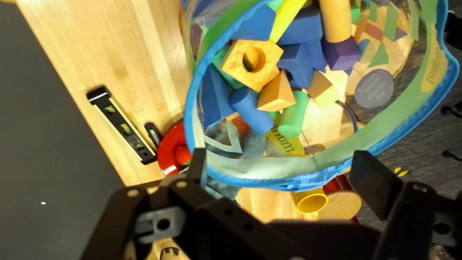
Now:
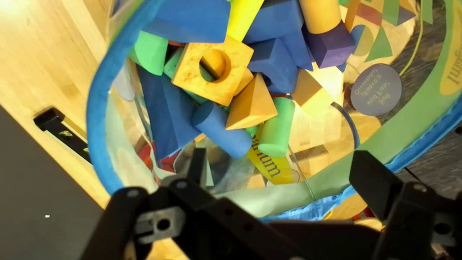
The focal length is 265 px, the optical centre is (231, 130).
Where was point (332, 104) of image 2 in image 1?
[336, 101]
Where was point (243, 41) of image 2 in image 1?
[277, 43]
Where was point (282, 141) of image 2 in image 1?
[298, 124]
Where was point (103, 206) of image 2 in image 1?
[125, 183]
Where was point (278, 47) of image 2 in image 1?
[302, 50]
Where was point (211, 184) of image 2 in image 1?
[240, 151]
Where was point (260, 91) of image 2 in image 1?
[284, 83]
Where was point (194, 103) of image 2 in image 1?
[230, 89]
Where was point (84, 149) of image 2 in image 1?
[122, 125]
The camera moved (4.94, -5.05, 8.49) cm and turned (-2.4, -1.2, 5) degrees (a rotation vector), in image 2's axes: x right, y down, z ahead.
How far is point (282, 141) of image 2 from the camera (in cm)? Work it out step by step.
Match in image 1: (298, 124)
Lens distortion: small
Without the rotation = (298, 124) rotated by (2.4, 1.2, -5) degrees = (303, 107)
Disparity in y = 107 - 141 = -34 px
Pixels from centre = 107 - 130 = -23 px
Depth = (focal length * move down - pixels from centre * move ahead) / disparity = (265 * (-5.05) - (-23) * 8.49) / (-34) = (-1338.25 - (-195.27)) / (-34) = -1142.98 / (-34) = 33.6 cm
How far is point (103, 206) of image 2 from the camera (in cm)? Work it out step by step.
Match in image 1: (125, 183)
Lens distortion: small
Without the rotation = (125, 183) rotated by (2.4, 1.2, -5) degrees = (137, 180)
Disparity in x = 137 - 103 = 34 px
Pixels from centre = 137 - 231 = -94 px
Depth = (focal length * move right - pixels from centre * move ahead) / disparity = (265 * 4.94 - (-94) * 8.49) / 34 = (1309.1 - (-798.06)) / 34 = 2107.16 / 34 = 62.0 cm
